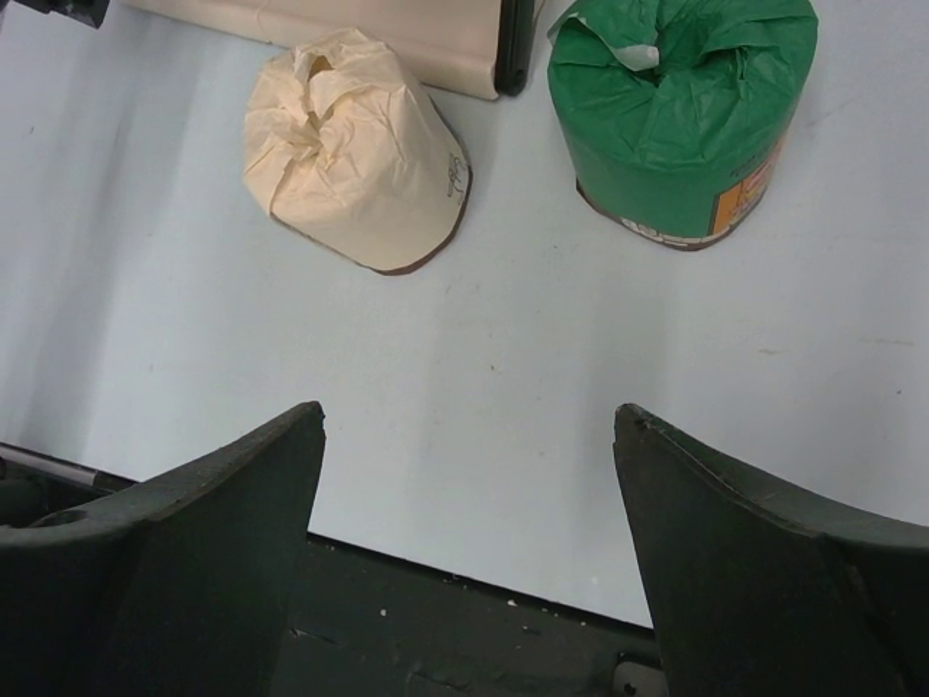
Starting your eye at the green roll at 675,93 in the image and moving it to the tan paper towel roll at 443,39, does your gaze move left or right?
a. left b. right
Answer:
a
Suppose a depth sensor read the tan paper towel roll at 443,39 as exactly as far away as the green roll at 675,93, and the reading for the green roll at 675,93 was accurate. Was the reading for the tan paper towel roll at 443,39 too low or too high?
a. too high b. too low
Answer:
b
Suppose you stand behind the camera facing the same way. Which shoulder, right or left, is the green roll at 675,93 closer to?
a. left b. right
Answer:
b
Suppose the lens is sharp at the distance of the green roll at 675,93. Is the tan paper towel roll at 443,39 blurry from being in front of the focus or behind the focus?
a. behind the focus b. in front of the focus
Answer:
a
